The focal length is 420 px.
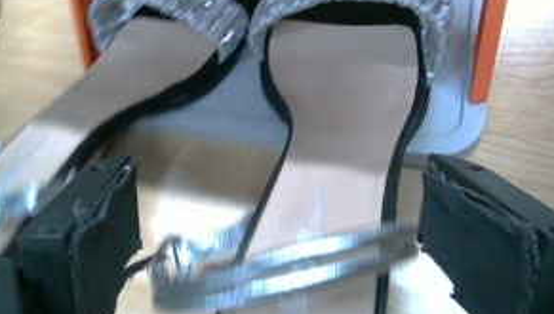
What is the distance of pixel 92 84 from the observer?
0.231m

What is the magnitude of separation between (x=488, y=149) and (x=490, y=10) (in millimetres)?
62

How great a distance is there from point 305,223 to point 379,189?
3.2cm

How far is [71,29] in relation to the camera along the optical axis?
32.2 centimetres

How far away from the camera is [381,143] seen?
17.6 cm

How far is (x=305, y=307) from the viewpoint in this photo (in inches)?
5.21

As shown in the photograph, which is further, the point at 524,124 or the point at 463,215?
the point at 524,124

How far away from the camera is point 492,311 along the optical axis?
7.8 centimetres

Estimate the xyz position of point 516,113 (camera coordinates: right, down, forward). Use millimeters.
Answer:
(113, -21, 205)

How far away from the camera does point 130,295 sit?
0.659 feet

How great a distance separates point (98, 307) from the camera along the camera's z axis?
0.069 meters

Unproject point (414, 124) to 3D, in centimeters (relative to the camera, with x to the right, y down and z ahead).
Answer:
(5.8, -1.4, 18.3)

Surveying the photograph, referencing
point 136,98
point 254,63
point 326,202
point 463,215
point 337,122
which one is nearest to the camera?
point 463,215

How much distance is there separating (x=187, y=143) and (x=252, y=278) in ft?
0.420

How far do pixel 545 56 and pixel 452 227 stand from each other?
6.88 inches

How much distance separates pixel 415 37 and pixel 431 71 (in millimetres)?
19

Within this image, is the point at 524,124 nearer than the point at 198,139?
Yes

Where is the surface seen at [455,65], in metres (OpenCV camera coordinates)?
(0.089, -0.046, 0.215)

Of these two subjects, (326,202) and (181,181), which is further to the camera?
(181,181)

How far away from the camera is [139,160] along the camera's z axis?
0.791ft

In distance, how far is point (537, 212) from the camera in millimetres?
73

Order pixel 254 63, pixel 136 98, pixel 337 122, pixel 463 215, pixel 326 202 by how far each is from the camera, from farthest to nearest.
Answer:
pixel 254 63 > pixel 136 98 > pixel 337 122 > pixel 326 202 > pixel 463 215
